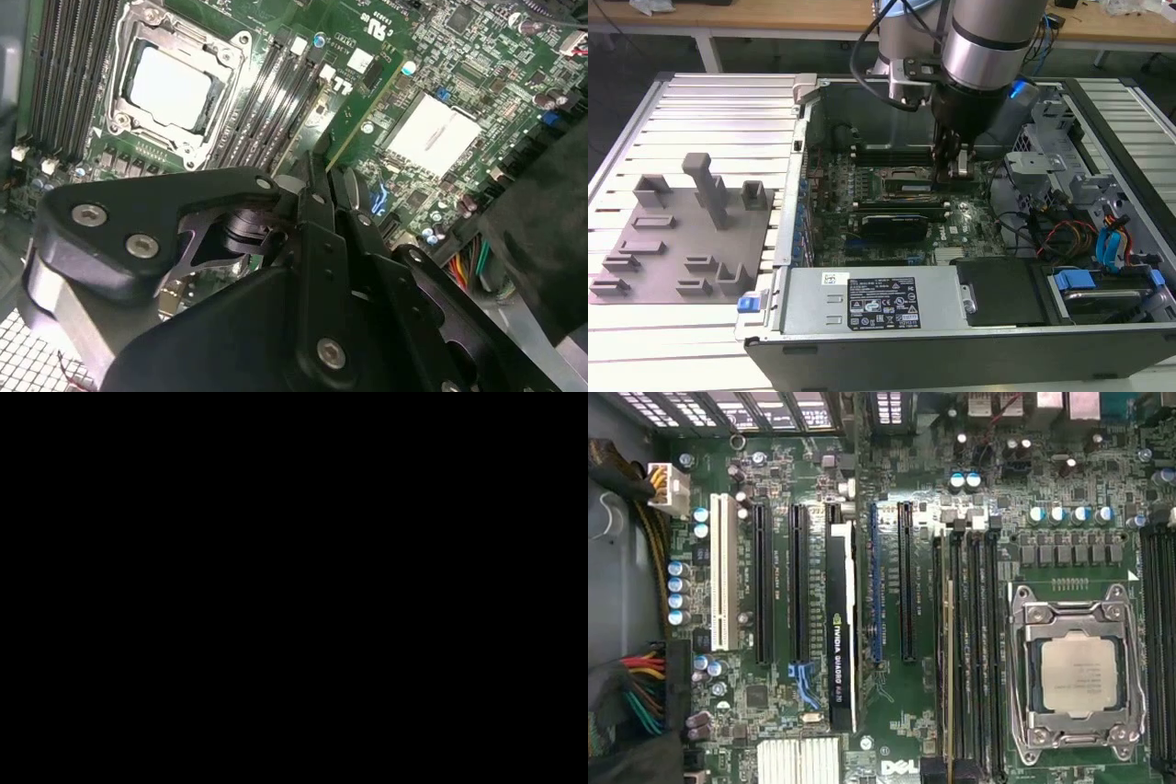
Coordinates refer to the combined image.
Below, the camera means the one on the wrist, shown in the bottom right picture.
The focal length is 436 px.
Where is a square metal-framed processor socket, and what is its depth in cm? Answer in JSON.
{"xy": [1076, 676], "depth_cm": 24.5}
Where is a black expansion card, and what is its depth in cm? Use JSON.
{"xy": [840, 627], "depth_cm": 18.0}
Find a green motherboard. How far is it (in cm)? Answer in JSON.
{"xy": [888, 714], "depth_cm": 24.8}
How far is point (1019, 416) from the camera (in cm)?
24.3
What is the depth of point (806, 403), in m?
0.220
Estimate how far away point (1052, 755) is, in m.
0.249
